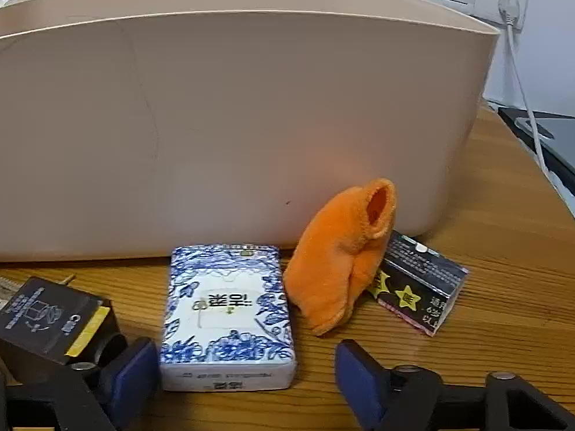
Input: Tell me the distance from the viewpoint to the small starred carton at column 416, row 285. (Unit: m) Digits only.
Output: 0.173
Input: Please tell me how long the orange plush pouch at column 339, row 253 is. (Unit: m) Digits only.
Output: 0.060
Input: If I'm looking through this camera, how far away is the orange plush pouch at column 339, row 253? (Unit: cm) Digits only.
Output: 16.4
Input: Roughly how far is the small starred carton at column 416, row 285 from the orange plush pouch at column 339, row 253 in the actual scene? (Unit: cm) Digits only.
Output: 4.0
